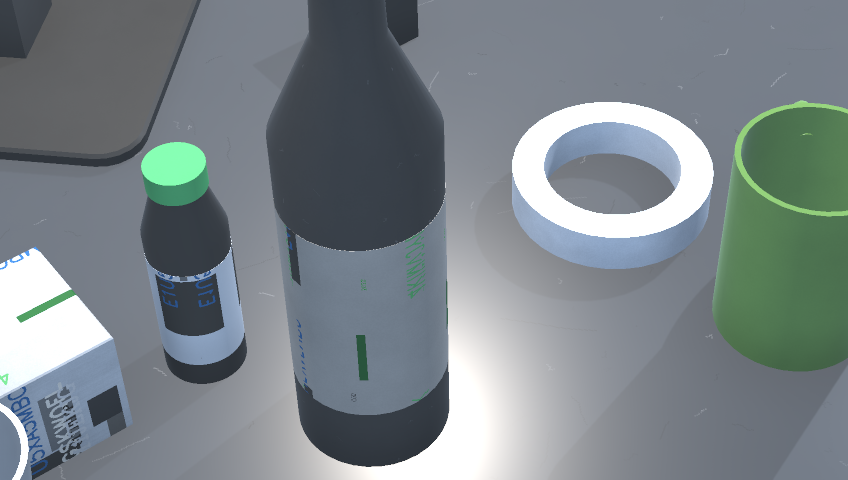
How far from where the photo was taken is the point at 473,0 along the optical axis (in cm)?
108.3

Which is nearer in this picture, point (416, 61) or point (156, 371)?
point (156, 371)

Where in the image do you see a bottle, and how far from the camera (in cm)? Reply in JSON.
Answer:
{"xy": [191, 266], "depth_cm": 80.0}

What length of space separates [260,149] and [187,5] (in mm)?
138

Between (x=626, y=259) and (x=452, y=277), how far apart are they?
94mm

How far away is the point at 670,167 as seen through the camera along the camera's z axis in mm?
954

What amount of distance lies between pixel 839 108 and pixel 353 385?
27.8cm

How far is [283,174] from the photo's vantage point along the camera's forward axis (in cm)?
70.2

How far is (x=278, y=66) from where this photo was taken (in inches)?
40.96

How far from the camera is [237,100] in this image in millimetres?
1018

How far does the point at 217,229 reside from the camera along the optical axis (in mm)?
800

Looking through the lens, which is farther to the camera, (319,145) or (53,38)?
(53,38)

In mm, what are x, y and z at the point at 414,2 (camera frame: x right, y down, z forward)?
(-6, -146, 1035)

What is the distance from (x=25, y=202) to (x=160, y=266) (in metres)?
0.189

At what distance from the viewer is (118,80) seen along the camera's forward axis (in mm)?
1019

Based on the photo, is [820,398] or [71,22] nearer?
[820,398]

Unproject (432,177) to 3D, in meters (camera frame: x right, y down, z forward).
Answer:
(0.004, -0.026, 0.710)

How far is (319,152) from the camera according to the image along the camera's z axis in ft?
2.251
